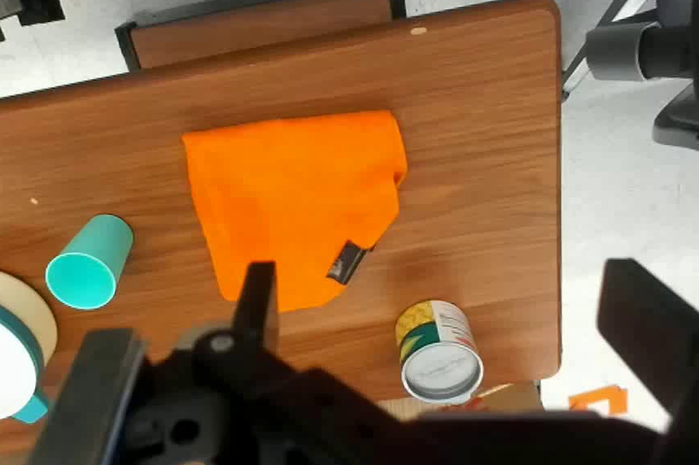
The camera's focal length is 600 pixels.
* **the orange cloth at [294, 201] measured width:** 0.157 m
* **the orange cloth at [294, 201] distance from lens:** 0.461 m
